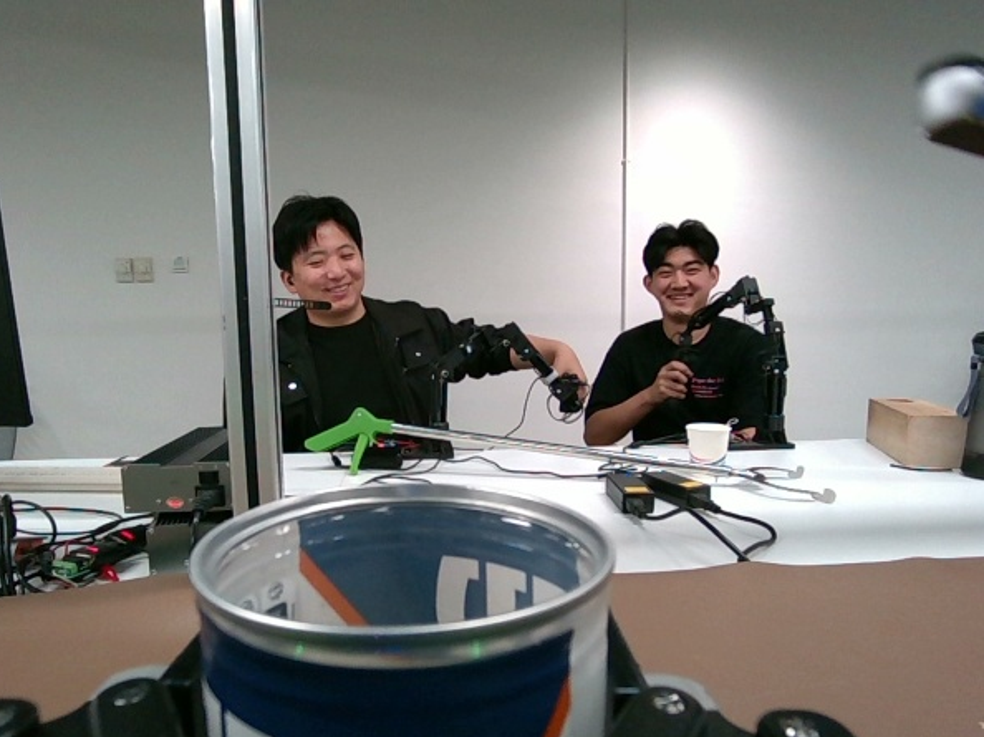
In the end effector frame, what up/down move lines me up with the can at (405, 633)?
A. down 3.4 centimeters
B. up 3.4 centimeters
B.
